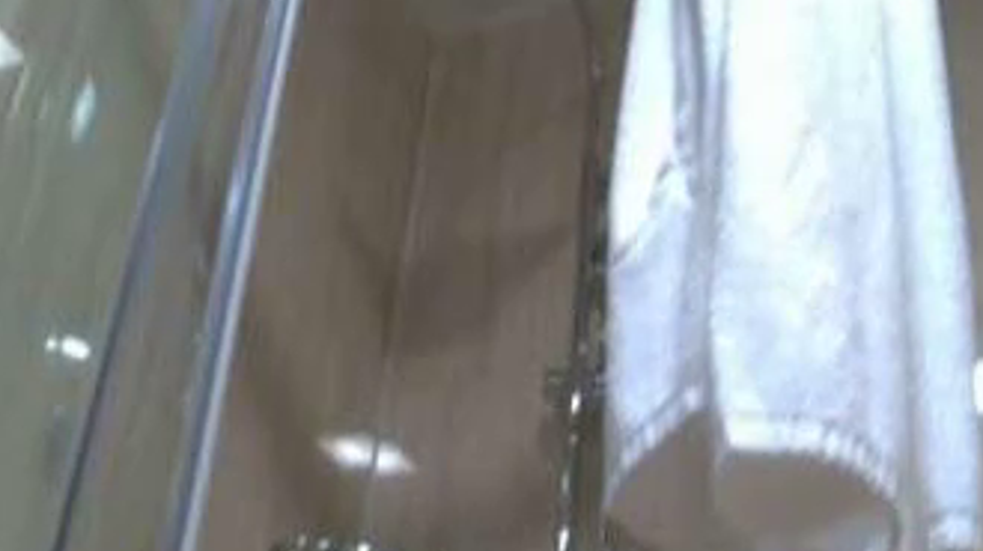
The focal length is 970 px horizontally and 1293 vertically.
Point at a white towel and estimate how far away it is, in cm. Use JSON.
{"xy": [787, 281], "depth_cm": 54.3}
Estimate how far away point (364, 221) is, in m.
1.633
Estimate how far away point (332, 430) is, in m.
1.509
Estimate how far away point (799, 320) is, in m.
0.535
